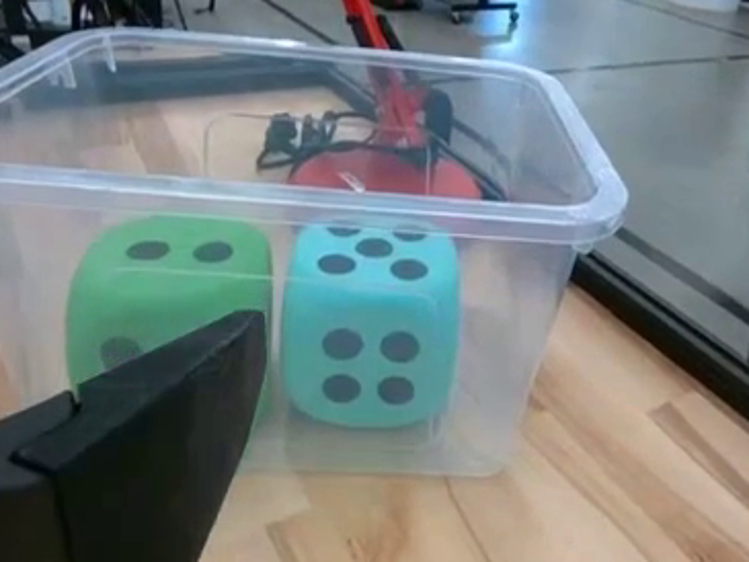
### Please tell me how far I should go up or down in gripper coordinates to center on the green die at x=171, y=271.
4.2 cm down

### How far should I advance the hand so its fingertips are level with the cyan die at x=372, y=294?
12.1 cm

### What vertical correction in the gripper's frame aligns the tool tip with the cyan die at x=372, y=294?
5.3 cm down

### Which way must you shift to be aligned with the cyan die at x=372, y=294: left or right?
left

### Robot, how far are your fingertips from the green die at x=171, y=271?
16.4 cm

